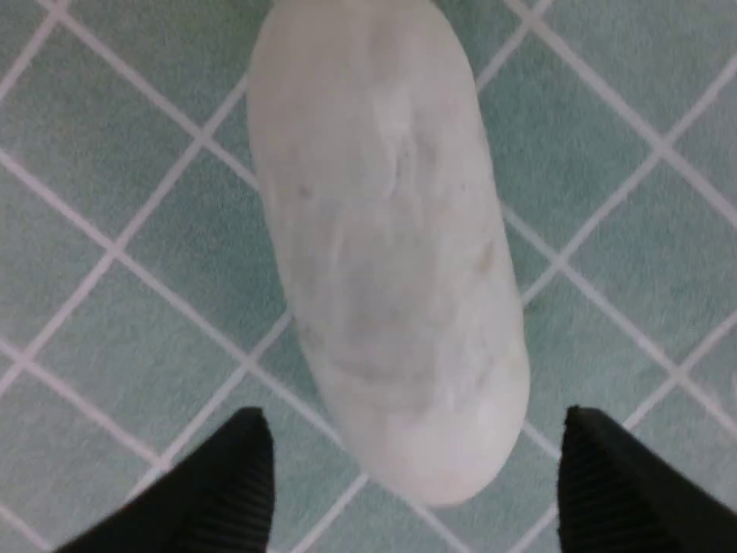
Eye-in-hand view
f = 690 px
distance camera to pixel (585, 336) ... 19.8 cm
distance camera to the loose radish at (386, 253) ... 14.1 cm
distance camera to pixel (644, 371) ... 19.9 cm
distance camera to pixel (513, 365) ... 16.1 cm
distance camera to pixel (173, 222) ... 19.9 cm
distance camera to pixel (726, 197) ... 19.0 cm
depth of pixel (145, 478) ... 21.3 cm
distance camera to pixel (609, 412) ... 20.1 cm
